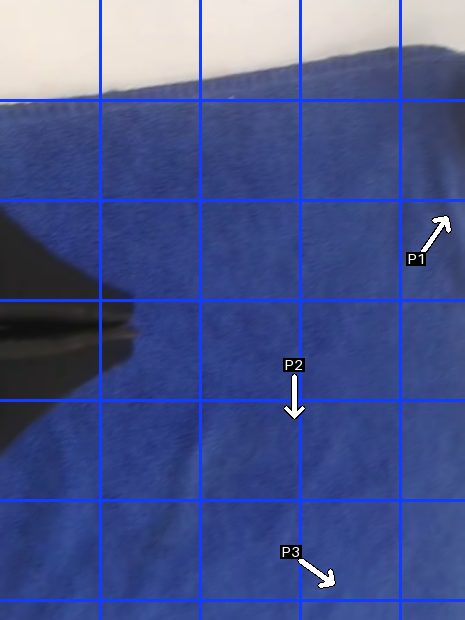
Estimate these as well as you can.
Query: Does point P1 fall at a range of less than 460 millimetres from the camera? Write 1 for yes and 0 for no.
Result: 1
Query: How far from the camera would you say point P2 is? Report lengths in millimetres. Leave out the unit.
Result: 264
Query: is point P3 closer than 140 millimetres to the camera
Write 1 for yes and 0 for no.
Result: 0
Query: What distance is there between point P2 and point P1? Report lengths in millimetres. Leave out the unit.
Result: 118
